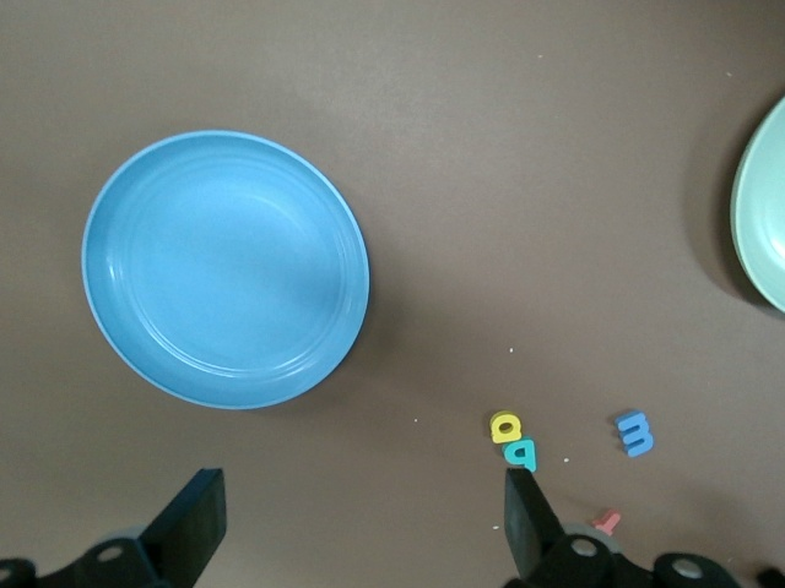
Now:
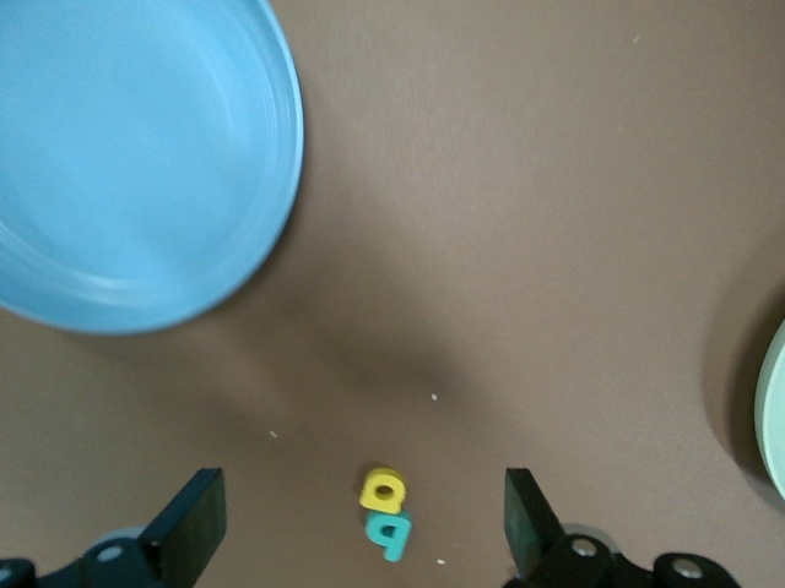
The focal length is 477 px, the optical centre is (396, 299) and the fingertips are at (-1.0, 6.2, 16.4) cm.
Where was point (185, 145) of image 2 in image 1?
[284, 262]
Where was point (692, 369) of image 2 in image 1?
[684, 252]
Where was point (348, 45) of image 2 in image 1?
[356, 152]
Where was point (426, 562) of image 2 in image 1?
[557, 464]
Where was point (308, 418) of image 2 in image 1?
[434, 400]
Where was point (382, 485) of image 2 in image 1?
[502, 424]
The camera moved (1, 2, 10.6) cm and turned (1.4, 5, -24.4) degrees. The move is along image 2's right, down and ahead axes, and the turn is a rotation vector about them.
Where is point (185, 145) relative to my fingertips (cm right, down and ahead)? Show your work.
Same point in image 1: (284, 262)
Lens distortion: small
Without the rotation = (284, 262) rotated by (-1.4, -5, 24.4) degrees = (264, 220)
Parallax in x = 264 - 185 = 79 px
Pixels from centre = 264 - 396 = -132 px
Depth = (focal length * move right - pixels from centre * move ahead) / parallax = (477 * 1 - (-132) * 10.6) / 79 = (477 - (-1399.2)) / 79 = 1876.2 / 79 = 23.7 cm
Right of the camera = (x - centre x) * depth / focal length = (185 - 396) * 23.7 / 477 = -10.5 cm
Down from the camera = (y - centre y) * depth / focal length = (145 - 299) * 23.7 / 477 = -7.7 cm
Offset = (right, down, depth) - fingertips = (-10.5, -7.7, 23.7) - (-1.0, 6.2, 16.4) = (-9.5, -13.9, 7.3) cm
Would closing now pinch that exact spot? no
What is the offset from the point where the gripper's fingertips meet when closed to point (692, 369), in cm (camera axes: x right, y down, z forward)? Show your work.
Same point in image 1: (684, 252)
Lens distortion: small
Without the rotation = (684, 252) rotated by (-1.4, -5, 24.4) degrees = (623, 374)
Parallax in x = 623 - 692 = -69 px
Pixels from centre = 623 - 396 = 227 px
Depth = (focal length * move right - pixels from centre * move ahead) / parallax = (477 * 1 - 227 * 10.6) / (-69) = (477 - 2406.2) / (-69) = -1929.2 / (-69) = 28.0 cm
Right of the camera ≈ 17.6 cm
Down from the camera ≈ 4.2 cm
Offset = (right, down, depth) - fingertips = (17.6, 4.2, 28.0) - (-1.0, 6.2, 16.4) = (18.6, -2.0, 11.6) cm
Would closing now pinch that exact spot? no
